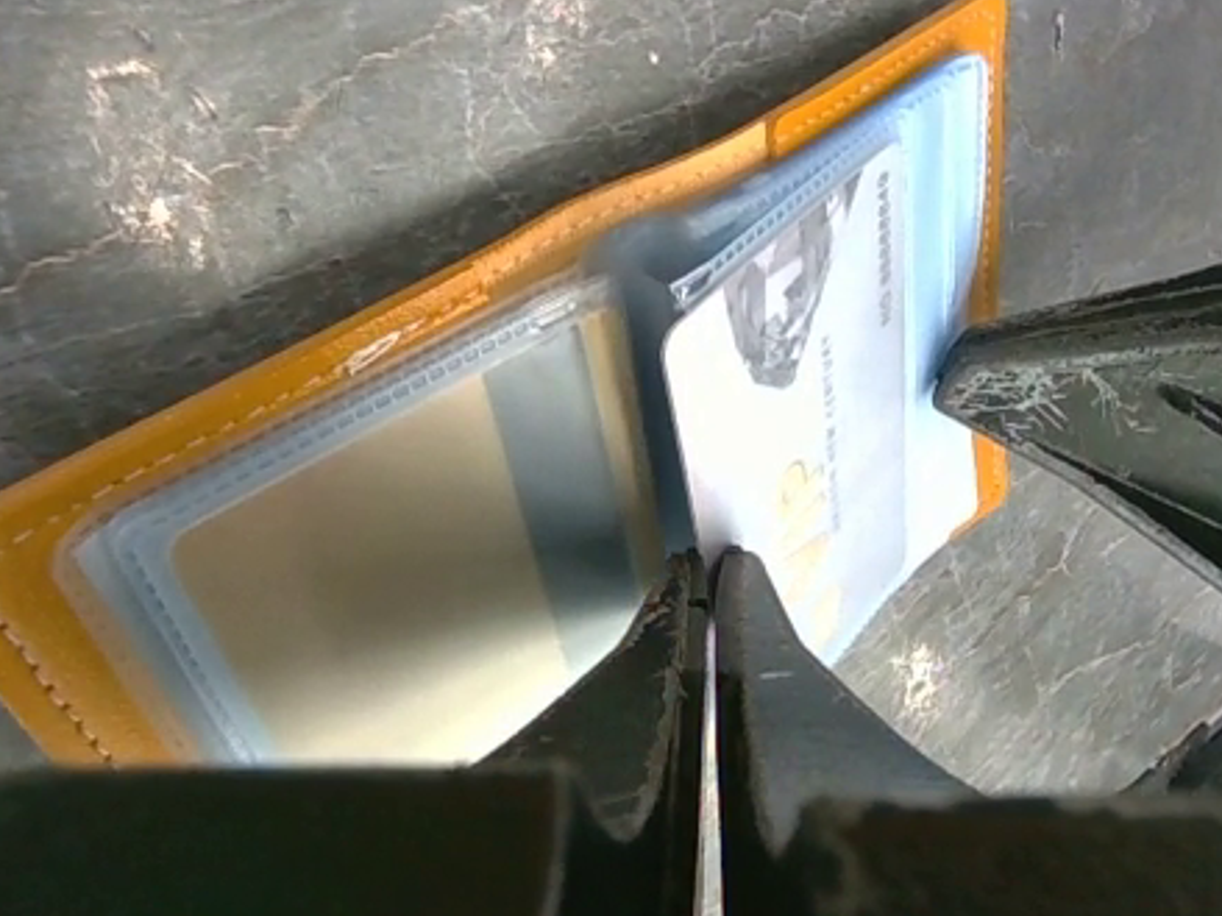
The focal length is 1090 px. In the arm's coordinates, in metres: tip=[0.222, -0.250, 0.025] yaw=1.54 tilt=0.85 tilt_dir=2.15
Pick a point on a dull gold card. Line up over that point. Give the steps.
Dull gold card: pixel (377, 524)
Where the gripper would land: (627, 538)
Gap right in the picture ≈ -0.043 m
Gap up in the picture ≈ 0.022 m
Picture right, in the arm's axes = (cos(yaw), sin(yaw)) = (cos(1.54), sin(1.54)) = (0.031, 1.000)
Picture up, in the arm's axes = (-sin(yaw), cos(yaw)) = (-1.000, 0.031)
Move = gap right * picture right + gap up * picture up = -0.043 * (0.031, 1.000) + 0.022 * (-1.000, 0.031) = (-0.023, -0.042) m
Target = tip + move = (0.222, -0.250) + (-0.023, -0.042) = (0.199, -0.292) m
Length of the move = sqrt((-0.023)^2 + (-0.042)^2) = 0.048 m
Already lined up (within 0.02 m)? 0.048 >= 0.02, so no
